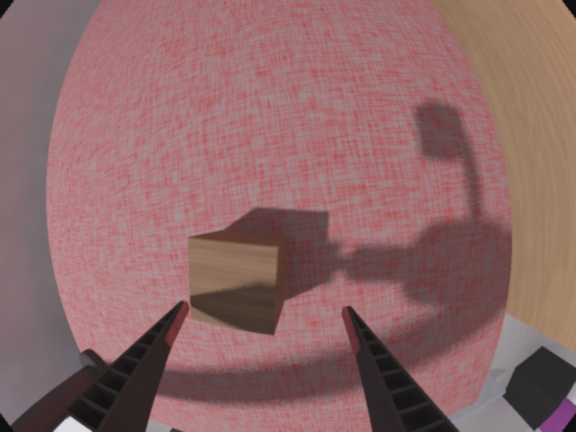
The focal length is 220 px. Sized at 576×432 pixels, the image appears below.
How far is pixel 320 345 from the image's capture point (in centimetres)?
16.1

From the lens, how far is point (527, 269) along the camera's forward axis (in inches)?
9.66

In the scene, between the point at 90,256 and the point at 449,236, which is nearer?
the point at 449,236

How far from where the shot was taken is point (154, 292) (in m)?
0.178

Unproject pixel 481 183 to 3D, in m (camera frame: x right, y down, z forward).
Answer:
(0.178, -0.030, 0.142)

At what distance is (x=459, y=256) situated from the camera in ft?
0.481

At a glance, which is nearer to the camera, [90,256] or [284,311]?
[284,311]

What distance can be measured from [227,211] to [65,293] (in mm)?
348

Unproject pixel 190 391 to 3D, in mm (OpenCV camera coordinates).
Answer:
(-115, 207, 179)

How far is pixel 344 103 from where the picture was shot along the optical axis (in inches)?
6.12

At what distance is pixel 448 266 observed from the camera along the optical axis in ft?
0.486

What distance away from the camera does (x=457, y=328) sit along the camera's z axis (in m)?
0.147

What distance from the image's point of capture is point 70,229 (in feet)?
0.642

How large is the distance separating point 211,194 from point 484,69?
23.83 inches

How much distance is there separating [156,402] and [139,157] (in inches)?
13.06

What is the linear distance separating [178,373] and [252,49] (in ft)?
1.150

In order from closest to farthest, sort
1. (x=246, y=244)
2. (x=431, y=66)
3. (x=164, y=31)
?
1. (x=246, y=244)
2. (x=431, y=66)
3. (x=164, y=31)

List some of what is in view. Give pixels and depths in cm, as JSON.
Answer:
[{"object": "cube", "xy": [238, 279], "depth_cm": 11.2}]
